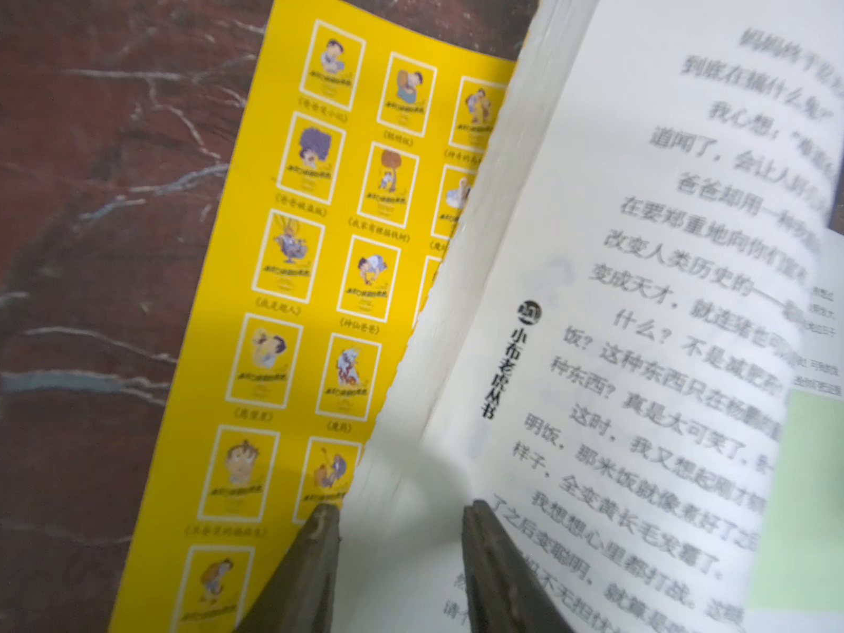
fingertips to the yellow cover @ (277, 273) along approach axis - 2.8cm.
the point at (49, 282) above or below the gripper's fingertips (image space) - Above.
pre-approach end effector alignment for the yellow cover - 3.3cm left, then 5.4cm up.
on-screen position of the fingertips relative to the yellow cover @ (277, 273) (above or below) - Below.
